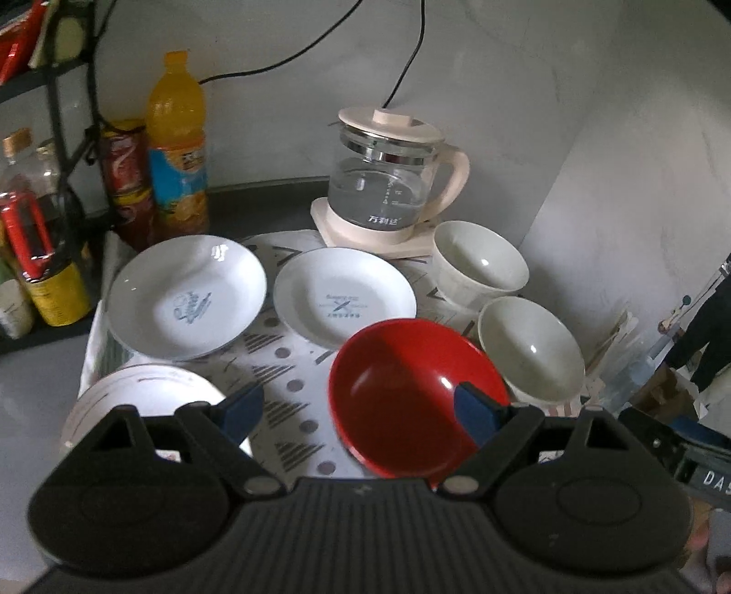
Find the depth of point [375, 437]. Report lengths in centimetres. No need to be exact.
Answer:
31 centimetres
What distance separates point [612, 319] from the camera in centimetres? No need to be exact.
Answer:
83 centimetres
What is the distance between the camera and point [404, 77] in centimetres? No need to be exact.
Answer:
50 centimetres
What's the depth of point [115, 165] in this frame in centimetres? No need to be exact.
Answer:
34 centimetres
